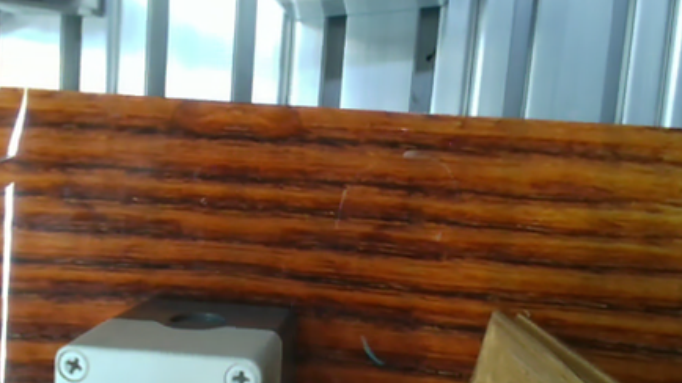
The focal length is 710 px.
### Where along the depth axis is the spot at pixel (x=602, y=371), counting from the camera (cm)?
30.9

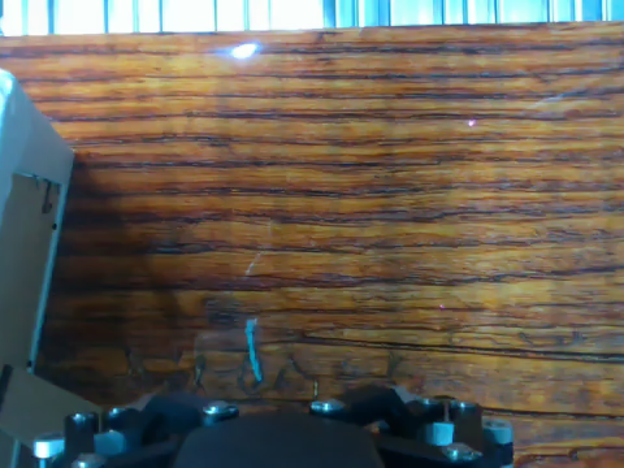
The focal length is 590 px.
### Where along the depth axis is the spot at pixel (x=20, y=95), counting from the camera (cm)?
17.6

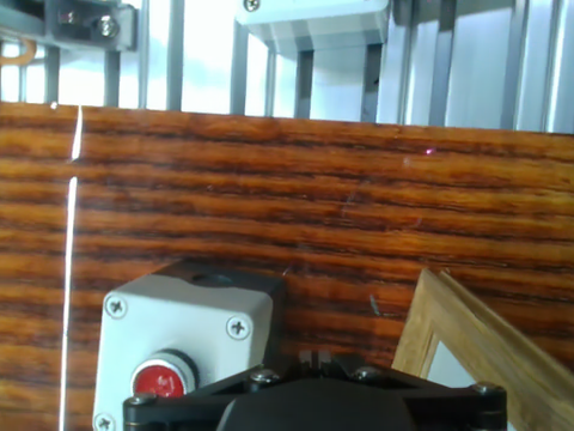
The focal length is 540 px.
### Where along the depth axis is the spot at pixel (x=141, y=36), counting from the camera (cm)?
33.3

